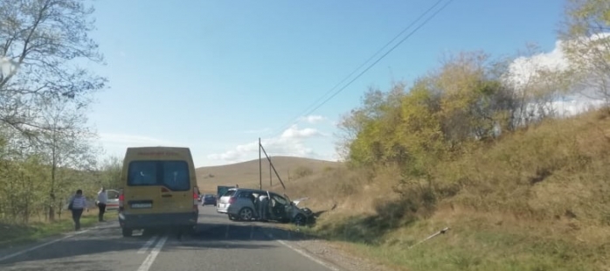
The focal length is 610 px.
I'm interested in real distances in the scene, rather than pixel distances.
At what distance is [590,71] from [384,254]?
1114 centimetres

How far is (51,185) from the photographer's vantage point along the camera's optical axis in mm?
32188

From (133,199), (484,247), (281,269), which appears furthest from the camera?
(133,199)

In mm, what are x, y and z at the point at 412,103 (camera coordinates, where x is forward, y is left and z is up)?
(27484, -4805, 1432)

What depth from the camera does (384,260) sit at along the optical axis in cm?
1433

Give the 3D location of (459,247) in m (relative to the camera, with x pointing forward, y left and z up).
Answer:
(14.85, -3.74, -2.72)

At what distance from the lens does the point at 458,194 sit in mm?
19531

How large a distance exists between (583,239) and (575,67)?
37.6ft

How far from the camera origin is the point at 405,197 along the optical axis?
74.9ft

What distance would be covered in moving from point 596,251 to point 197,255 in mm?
8100

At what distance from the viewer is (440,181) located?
71.3 feet

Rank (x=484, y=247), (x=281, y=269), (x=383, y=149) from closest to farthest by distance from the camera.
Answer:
(x=281, y=269) < (x=484, y=247) < (x=383, y=149)

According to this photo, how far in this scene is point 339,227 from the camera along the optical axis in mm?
24969

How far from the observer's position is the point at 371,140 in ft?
107

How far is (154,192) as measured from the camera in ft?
57.6

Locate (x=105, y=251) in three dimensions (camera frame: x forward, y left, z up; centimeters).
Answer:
(1462, 477, -276)

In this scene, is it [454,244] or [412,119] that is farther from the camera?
[412,119]

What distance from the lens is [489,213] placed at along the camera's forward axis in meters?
16.5

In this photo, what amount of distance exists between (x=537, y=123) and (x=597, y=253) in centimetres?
1497

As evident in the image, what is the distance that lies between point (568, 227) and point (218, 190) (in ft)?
187

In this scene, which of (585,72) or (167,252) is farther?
(585,72)

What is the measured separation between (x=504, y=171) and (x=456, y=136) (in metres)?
6.62
